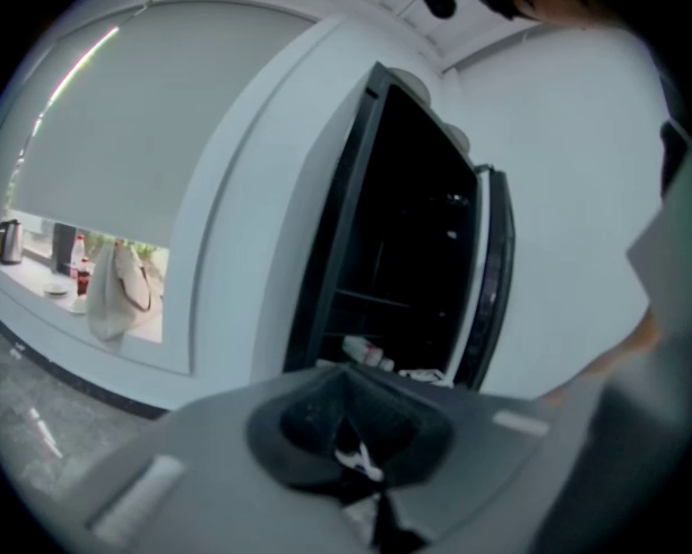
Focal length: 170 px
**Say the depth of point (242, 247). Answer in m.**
~0.427 meters

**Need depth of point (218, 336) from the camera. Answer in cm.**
~40.9 centimeters

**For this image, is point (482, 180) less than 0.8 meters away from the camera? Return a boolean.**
true

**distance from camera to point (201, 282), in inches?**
~15.2 inches

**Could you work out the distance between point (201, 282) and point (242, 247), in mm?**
~152 millimeters

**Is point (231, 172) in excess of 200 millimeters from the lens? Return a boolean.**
true

